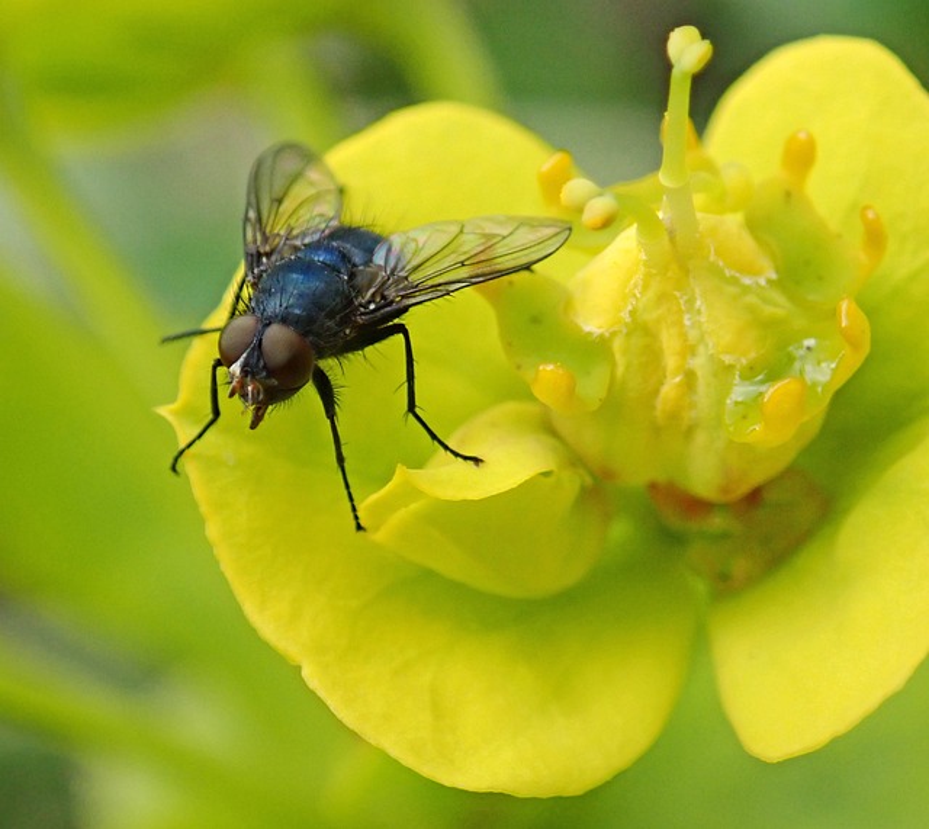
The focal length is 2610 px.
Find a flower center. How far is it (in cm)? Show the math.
Pixel: (707, 331)
Opposite edges: (690, 26), (716, 580)
Apparent size = sqrt((716 - 690)**2 + (580 - 26)**2) = 555 px
Actual size ~ 1.1 cm
Depth = focal length * actual size / apparent size = 2610 * 1.1 / 555 = 5.2 cm
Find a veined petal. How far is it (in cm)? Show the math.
Pixel: (391, 604)
Opposite edges: (333, 151), (513, 790)
Apparent size = sqrt((513 - 333)**2 + (790 - 151)**2) = 664 px
Actual size ~ 1.3 cm
Depth = focal length * actual size / apparent size = 2610 * 1.3 / 664 = 5.1 cm
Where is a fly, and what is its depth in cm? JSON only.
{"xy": [343, 289], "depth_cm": 5.6}
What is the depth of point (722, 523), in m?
0.054
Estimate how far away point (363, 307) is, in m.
0.055
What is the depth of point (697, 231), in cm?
5.0
